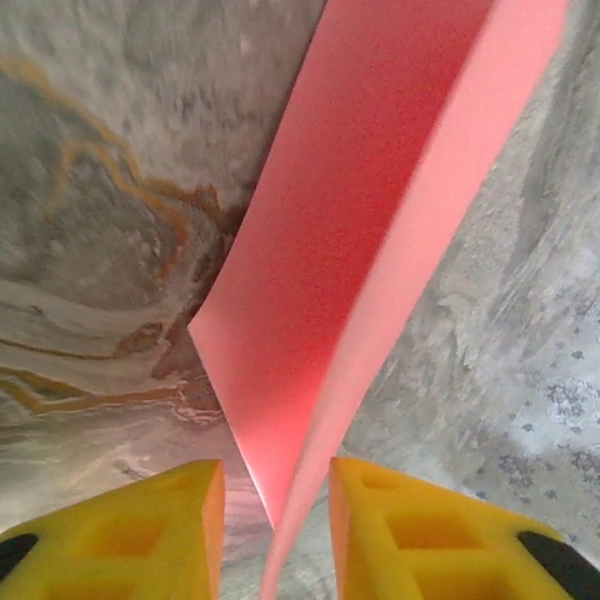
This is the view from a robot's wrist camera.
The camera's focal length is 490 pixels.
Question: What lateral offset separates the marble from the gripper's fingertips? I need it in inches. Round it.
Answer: left by 1

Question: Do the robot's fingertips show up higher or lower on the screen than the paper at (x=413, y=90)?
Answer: lower

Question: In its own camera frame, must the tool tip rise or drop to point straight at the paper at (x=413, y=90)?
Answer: up

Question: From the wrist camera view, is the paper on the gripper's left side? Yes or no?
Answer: no

